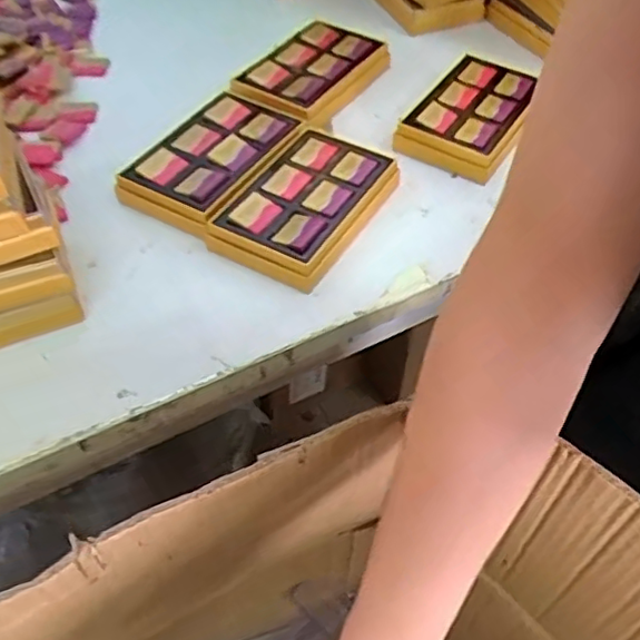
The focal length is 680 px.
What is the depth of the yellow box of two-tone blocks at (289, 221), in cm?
59.6
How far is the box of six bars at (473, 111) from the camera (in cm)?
69.6
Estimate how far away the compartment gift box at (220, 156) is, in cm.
62.8
